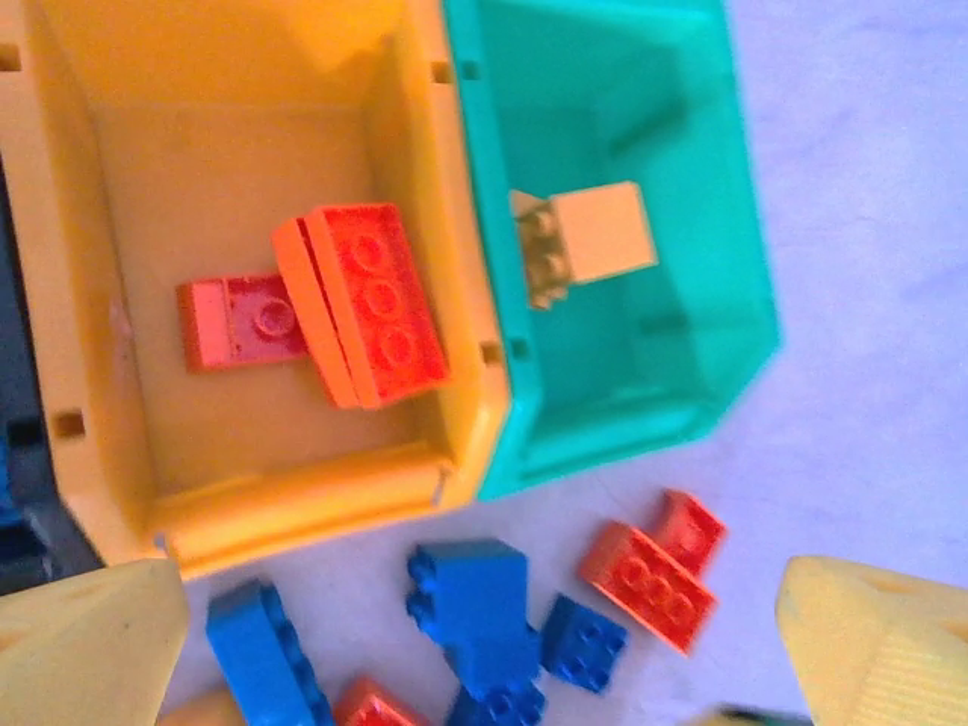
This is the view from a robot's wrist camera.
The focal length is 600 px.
Looking from the camera, should the label 'the orange-red brick located at x=371, y=303 is on the left of the yellow brick located at x=598, y=233' be rejected? no
Which thirds line could the green bin located at x=666, y=380 reach without crossing the centre of the frame: right or left? right
Which direction, right or left, would the yellow brick located at x=598, y=233 need to go to end up on the other side of the orange-red brick located at x=371, y=303 as seen by the camera? left
